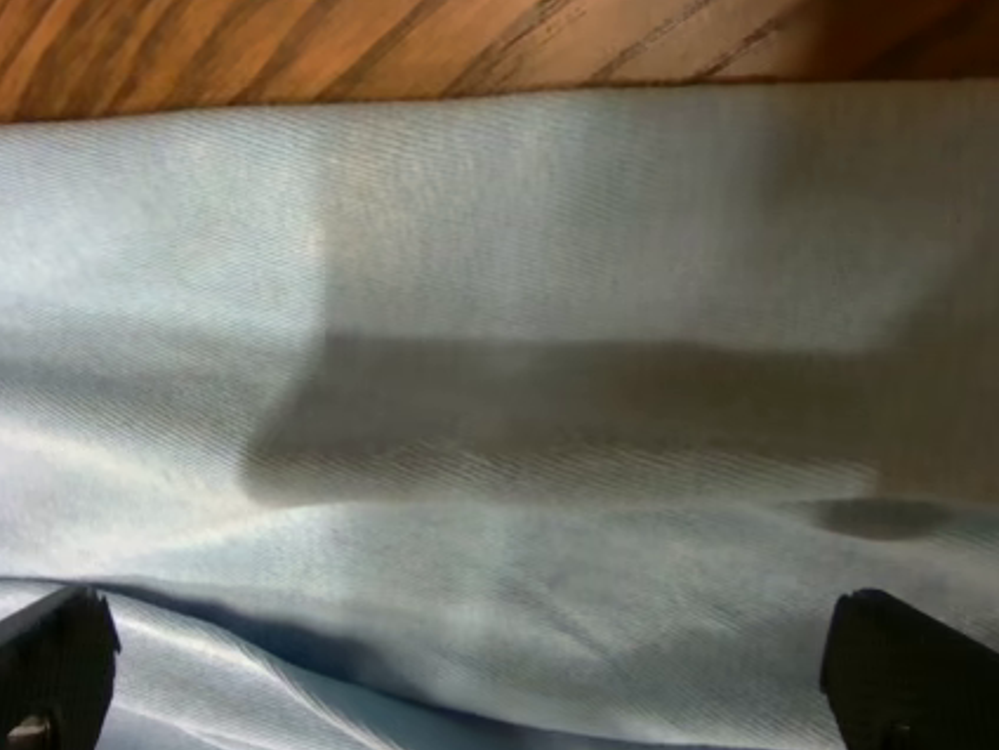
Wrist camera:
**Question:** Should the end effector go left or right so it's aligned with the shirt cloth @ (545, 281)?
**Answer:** Right, no doubt.

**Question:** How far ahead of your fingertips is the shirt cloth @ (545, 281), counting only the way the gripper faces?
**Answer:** Approx. 0.033 m.

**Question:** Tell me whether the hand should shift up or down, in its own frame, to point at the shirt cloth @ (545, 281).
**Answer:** Move up.

